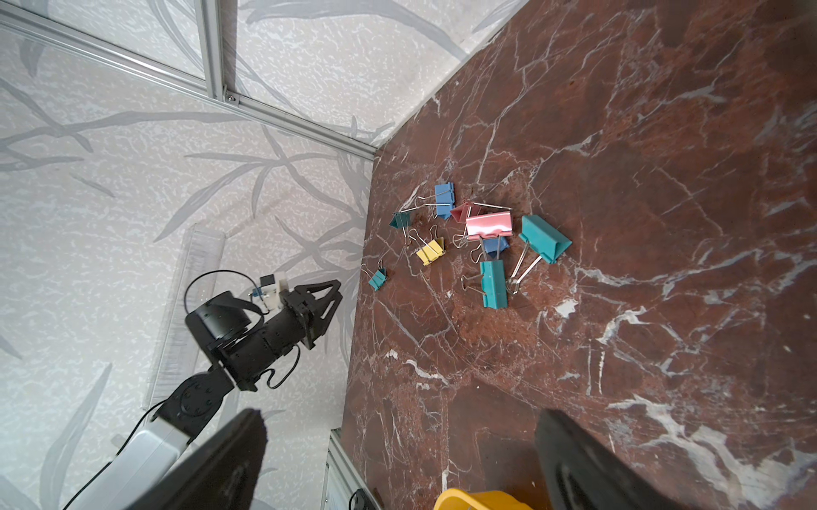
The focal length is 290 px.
Operator: Hey, is the pink clip at pixel (x=486, y=225) within 390 mm of your fingertips right now? Answer in JSON.
Robot: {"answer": true}
